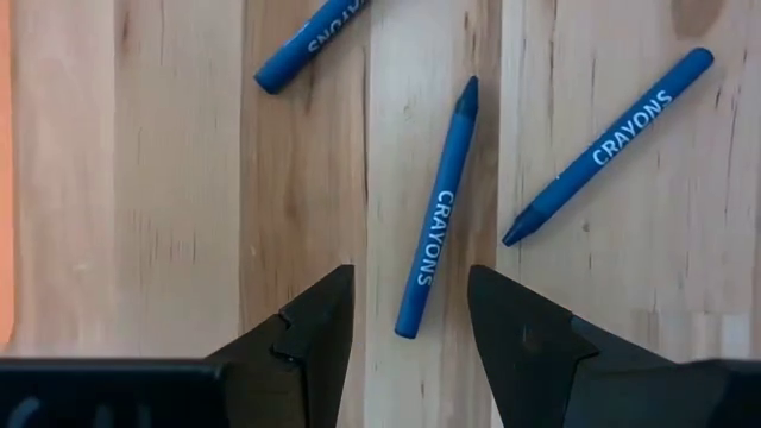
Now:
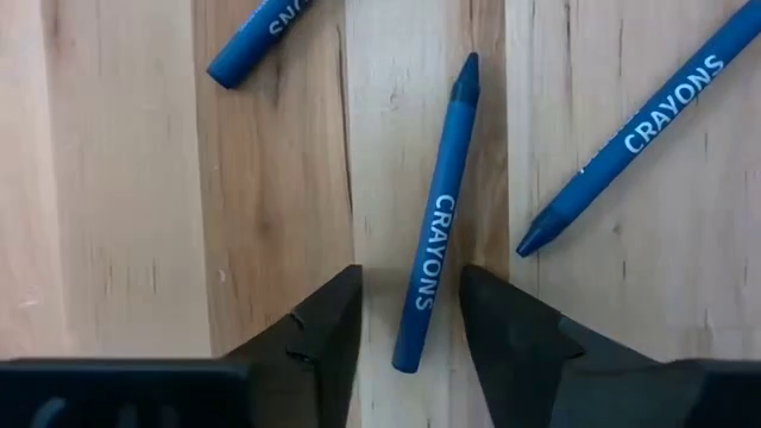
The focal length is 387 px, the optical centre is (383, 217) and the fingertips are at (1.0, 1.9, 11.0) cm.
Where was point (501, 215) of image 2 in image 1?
[491, 211]
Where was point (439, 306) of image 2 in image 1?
[437, 282]
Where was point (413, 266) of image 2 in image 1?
[416, 249]
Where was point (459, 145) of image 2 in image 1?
[459, 151]
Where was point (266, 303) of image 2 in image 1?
[290, 277]
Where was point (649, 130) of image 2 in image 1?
[613, 147]
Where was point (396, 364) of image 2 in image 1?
[398, 330]
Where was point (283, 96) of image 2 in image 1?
[315, 103]
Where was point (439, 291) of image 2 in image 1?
[438, 270]
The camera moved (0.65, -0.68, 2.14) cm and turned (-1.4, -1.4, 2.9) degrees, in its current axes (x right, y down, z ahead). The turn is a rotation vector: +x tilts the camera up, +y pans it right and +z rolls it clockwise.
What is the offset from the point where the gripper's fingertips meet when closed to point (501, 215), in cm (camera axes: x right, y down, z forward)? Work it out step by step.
Match in image 1: (491, 211)
Lens distortion: small
With the camera's turn undone = (491, 211) rotated by (1.4, 1.4, -2.9) degrees = (501, 196)
Parallax in y = 196 - 215 = -19 px
Pixels from centre = 196 - 217 = -21 px
Depth = (focal length * move down - pixels from centre * move ahead) / parallax = (387 * (-0.68) - (-21) * 2.14) / (-19) = (-263.16 - (-44.94)) / (-19) = -218.22 / (-19) = 11.5 cm
Right of the camera = (x - centre x) * depth / focal length = (501 - 383) * 11.5 / 387 = 3.5 cm
Down from the camera = (y - centre y) * depth / focal length = (215 - 217) * 11.5 / 387 = -0.1 cm
Offset = (right, down, depth) - fingertips = (3.5, -0.1, 11.5) - (1.0, 1.9, 11.0) = (2.5, -2.0, 0.5) cm
If I closed now, would that point be between the fingertips? maybe
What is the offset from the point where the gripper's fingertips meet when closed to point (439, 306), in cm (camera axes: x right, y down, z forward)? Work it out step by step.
Match in image 1: (437, 282)
Lens distortion: small
With the camera's turn undone = (437, 282) rotated by (1.4, 1.4, -2.9) degrees = (449, 269)
Parallax in y = 269 - 306 = -37 px
Pixels from centre = 269 - 217 = 52 px
Depth = (focal length * move down - pixels from centre * move ahead) / parallax = (387 * (-0.68) - 52 * 2.14) / (-37) = (-263.16 - 111.28) / (-37) = -374.44 / (-37) = 10.1 cm
Right of the camera = (x - centre x) * depth / focal length = (439 - 383) * 10.1 / 387 = 1.5 cm
Down from the camera = (y - centre y) * depth / focal length = (306 - 217) * 10.1 / 387 = 2.3 cm
Offset = (right, down, depth) - fingertips = (1.5, 2.3, 10.1) - (1.0, 1.9, 11.0) = (0.5, 0.4, -0.9) cm
If I closed now, would that point be between the fingertips? yes
